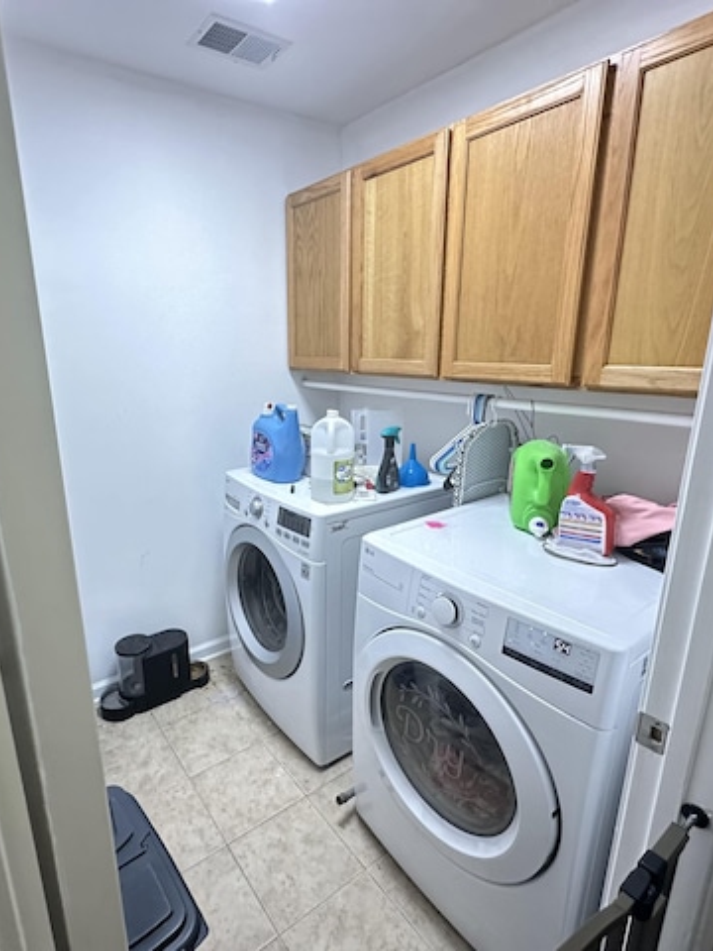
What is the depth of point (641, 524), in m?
1.270
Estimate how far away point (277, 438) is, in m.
1.864
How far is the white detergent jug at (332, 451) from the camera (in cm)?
163.0
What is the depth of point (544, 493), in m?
1.350
